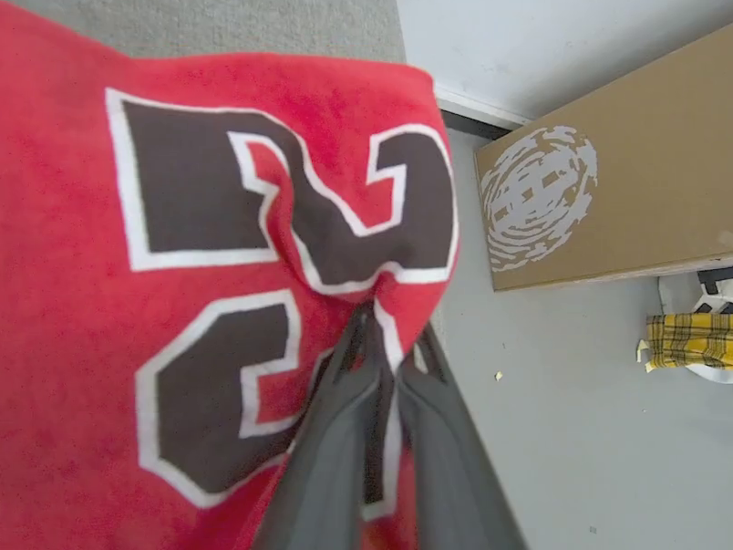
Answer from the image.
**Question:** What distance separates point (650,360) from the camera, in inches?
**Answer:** Around 32.5 inches

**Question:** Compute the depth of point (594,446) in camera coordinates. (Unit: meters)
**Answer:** Around 0.726 meters

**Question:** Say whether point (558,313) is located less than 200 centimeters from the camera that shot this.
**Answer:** Yes

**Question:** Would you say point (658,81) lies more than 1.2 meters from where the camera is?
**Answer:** No

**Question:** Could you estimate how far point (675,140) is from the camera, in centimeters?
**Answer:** Around 49.9 centimeters

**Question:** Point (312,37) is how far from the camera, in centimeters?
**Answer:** Around 17.4 centimeters

